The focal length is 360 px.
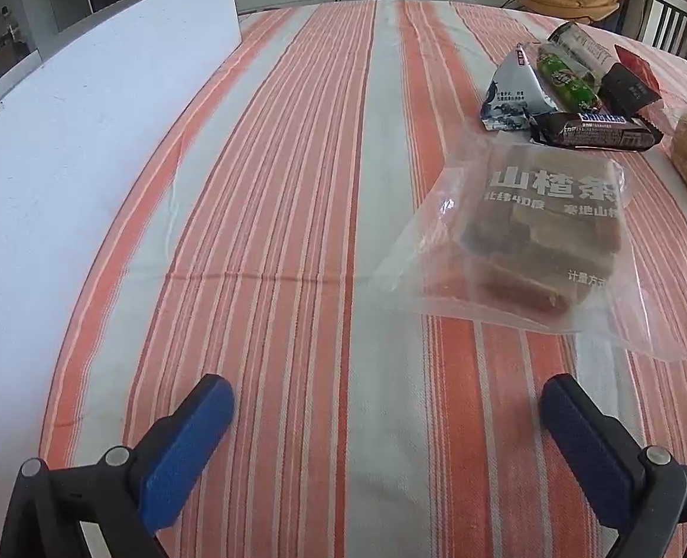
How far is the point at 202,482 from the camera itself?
0.329 feet

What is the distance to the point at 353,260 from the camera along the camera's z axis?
14.6 centimetres

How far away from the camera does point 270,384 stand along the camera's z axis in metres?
0.119

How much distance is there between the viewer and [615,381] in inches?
4.02

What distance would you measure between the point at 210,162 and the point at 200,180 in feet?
0.057

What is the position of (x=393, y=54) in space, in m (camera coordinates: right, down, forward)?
(0.039, -0.197, 0.273)

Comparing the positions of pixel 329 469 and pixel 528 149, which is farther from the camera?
pixel 528 149

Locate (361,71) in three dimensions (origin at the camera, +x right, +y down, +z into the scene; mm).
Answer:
(11, -164, 253)

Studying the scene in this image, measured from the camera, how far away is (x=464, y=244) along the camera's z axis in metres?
0.144

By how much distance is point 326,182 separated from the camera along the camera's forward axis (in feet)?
0.577

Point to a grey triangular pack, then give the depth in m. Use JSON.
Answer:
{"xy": [512, 100], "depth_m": 0.182}

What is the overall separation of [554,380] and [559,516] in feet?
0.152

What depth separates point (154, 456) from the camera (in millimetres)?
69

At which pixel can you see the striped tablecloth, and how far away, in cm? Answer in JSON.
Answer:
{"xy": [292, 220], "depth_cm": 16.3}

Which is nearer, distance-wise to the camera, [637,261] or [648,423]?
[648,423]

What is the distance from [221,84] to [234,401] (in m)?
0.269

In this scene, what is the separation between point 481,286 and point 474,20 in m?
0.400

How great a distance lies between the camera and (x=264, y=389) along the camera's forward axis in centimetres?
11.8

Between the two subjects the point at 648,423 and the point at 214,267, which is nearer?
the point at 648,423

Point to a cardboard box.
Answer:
(26,174)
